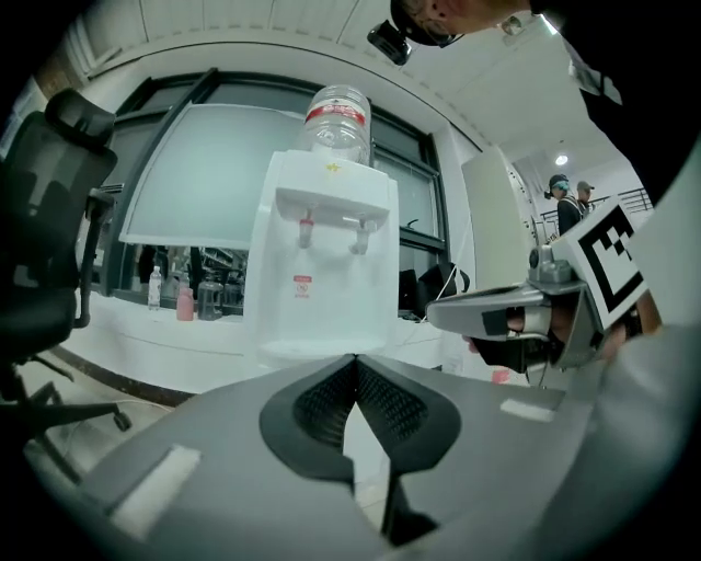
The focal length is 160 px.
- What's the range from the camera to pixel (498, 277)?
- approximately 101.5 cm
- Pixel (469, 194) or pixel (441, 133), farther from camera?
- pixel (441, 133)
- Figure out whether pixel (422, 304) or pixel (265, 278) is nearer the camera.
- pixel (265, 278)
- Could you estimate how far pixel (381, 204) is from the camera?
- approximately 34.5 cm
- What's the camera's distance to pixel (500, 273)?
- approximately 100.9 cm
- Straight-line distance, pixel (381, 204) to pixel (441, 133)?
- approximately 215.5 cm
